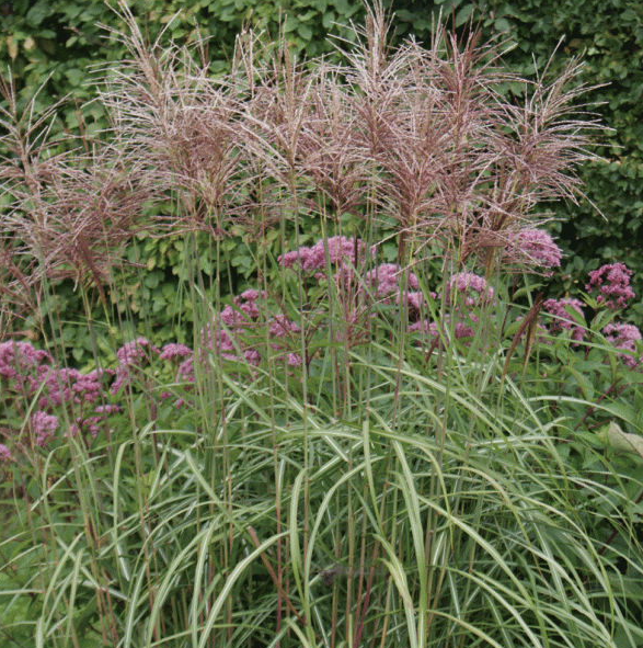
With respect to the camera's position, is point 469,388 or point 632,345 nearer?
point 469,388

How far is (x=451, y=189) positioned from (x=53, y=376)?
79.2 inches

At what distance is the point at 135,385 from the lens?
3.25 meters

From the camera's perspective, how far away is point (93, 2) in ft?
17.1

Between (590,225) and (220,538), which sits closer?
(220,538)

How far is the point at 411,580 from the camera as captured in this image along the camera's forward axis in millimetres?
2004

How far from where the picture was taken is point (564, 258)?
4.41m

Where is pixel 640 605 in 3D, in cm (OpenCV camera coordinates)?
(101, 89, 228)

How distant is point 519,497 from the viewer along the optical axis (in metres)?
1.92

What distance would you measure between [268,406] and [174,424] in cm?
34

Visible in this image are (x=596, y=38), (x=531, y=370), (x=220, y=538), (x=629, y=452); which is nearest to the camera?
(x=220, y=538)

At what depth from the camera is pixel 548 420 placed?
262cm

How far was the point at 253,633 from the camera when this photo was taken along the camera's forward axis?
2082 millimetres

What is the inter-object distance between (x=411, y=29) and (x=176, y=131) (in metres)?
3.23

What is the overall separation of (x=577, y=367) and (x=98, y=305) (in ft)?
10.5

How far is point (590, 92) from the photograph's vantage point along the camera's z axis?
4447 mm

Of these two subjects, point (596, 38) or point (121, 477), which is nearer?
point (121, 477)

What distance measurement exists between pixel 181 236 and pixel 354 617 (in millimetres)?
3130

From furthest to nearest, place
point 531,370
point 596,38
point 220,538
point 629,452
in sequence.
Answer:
point 596,38
point 531,370
point 629,452
point 220,538

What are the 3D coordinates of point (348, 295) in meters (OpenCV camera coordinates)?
(0.08, -0.09, 2.17)

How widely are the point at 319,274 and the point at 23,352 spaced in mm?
1256

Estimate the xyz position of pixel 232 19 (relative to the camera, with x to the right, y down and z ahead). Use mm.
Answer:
(-585, -2007, 4751)

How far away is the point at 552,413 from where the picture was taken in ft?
8.98
